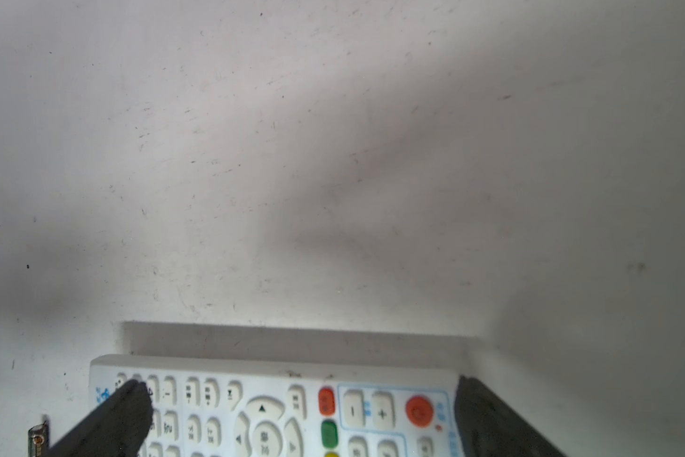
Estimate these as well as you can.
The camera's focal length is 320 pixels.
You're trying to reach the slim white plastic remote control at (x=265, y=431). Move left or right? Left.
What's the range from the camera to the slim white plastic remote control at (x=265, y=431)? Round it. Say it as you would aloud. Thirteen centimetres.
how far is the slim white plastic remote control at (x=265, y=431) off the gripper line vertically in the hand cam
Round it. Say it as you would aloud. Four centimetres down.
